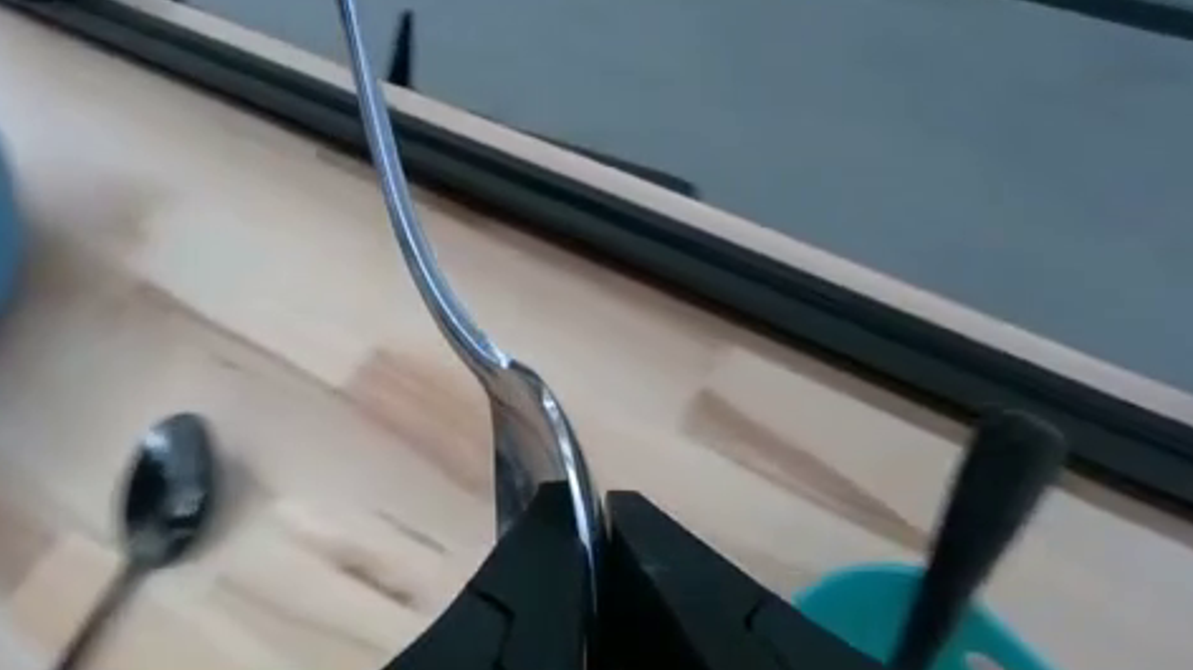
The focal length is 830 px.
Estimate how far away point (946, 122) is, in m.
1.451
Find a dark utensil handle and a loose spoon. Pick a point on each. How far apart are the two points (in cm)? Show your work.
Dark utensil handle: at (979, 514), depth ≈ 19.0 cm
Loose spoon: at (157, 486), depth ≈ 28.6 cm
Difference in the image plane ≈ 23.3 cm
Depth difference = 28.6 - 19.0 = 9.6 cm
Straight-line distance = √(difference in the image plane² + depth difference²) = √(23.3² + 9.6²) = 25.2 cm
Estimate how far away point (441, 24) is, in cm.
173.9
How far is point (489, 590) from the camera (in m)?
0.074
